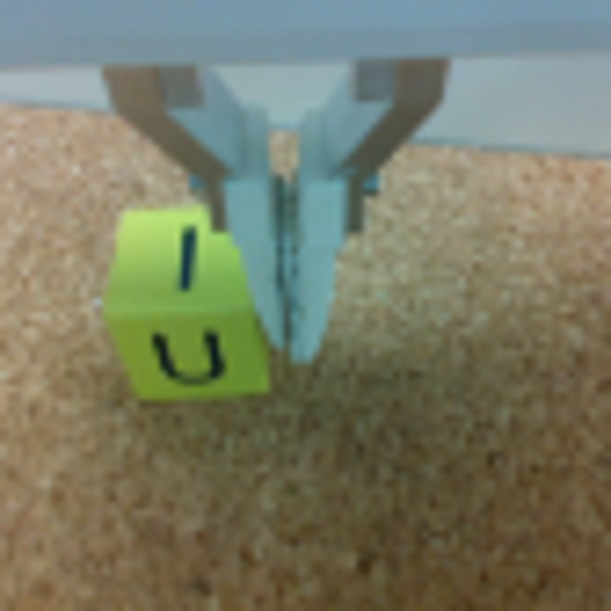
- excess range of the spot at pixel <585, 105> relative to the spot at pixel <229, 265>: 7 centimeters
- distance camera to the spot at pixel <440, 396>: 19 centimeters
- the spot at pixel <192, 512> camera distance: 18 centimeters
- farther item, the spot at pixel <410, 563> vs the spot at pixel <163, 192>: The spot at pixel <163, 192>
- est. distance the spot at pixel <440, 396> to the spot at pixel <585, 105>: 12 centimeters
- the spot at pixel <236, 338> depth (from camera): 17 centimeters
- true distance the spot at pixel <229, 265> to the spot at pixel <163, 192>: 7 centimeters
